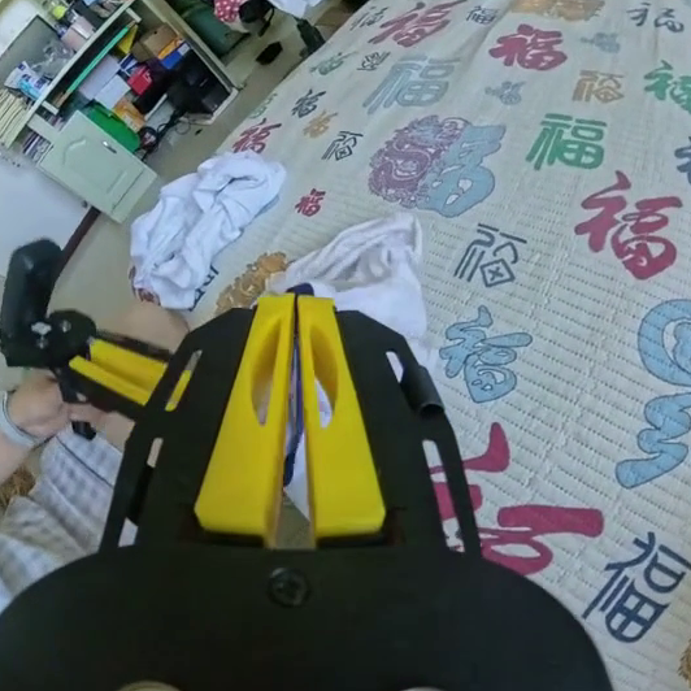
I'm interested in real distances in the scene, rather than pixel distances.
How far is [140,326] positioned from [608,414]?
0.602 metres

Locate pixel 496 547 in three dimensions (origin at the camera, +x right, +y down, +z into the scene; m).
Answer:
(0.135, 0.175, 0.283)

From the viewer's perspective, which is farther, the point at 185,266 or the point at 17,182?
the point at 17,182

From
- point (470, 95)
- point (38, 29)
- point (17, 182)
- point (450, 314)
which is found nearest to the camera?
point (450, 314)

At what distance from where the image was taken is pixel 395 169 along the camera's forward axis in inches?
18.75

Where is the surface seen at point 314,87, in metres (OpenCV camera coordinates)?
(-0.051, -0.543, 0.655)

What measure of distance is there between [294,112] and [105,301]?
1650 millimetres

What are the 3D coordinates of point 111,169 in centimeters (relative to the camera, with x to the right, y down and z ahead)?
(-138.1, -103.5, 172.0)

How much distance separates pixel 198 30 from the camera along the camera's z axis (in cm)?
162.3

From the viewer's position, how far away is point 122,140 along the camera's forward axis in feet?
5.818

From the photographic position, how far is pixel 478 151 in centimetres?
42.3

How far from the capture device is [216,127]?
183.4 cm

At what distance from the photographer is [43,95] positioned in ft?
3.916

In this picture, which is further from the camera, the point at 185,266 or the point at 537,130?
the point at 185,266

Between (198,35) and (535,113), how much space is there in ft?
7.774

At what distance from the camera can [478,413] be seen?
0.332 metres

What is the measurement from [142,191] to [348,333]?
96.11 inches

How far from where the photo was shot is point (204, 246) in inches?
22.06

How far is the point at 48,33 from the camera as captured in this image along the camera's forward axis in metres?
1.166

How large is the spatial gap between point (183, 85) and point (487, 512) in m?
2.479

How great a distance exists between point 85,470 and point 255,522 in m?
0.452

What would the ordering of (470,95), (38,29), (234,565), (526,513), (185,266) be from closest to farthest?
(234,565) < (526,513) < (470,95) < (185,266) < (38,29)

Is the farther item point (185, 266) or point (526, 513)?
point (185, 266)
